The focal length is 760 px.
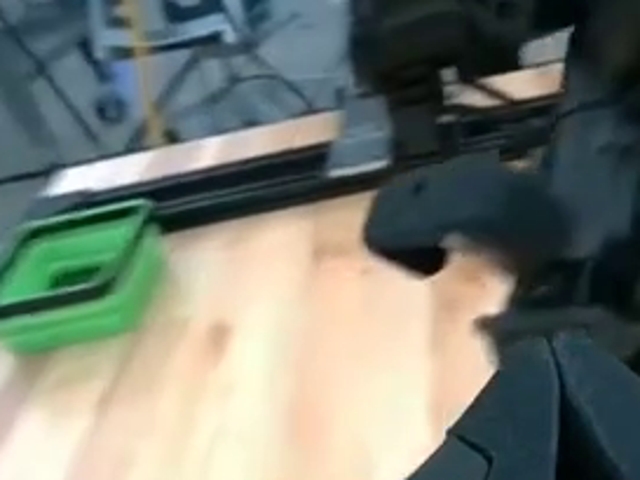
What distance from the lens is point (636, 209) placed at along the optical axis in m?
0.25

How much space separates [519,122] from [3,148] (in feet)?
9.69

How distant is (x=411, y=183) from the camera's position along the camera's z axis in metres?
0.24

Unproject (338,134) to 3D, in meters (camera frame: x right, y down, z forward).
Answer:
(0.020, -0.099, 0.724)

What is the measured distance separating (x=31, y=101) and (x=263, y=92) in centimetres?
80.9

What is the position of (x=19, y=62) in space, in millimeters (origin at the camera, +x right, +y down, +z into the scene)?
(-965, -591, 2776)

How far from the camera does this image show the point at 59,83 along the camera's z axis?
3417mm

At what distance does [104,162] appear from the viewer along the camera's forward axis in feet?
2.88

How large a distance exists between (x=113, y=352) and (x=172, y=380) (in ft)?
0.23

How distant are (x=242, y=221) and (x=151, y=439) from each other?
0.24 m

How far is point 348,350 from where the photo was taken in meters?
0.50

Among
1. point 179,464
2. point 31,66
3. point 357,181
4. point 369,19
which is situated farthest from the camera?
point 31,66

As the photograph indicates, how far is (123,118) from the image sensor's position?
3092 mm

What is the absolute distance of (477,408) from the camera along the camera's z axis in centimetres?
7.8

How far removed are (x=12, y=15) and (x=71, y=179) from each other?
8.509 feet

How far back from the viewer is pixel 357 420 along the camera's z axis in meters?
0.45

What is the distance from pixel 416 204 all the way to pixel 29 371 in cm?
44.7

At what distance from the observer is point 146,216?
646 mm

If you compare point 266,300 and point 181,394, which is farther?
point 266,300

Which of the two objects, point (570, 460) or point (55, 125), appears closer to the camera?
point (570, 460)

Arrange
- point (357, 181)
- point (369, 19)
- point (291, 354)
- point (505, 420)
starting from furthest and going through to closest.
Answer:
point (357, 181)
point (369, 19)
point (291, 354)
point (505, 420)

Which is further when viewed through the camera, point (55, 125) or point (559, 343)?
point (55, 125)

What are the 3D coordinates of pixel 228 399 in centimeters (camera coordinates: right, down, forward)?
(-5.4, 10.0, 50.2)
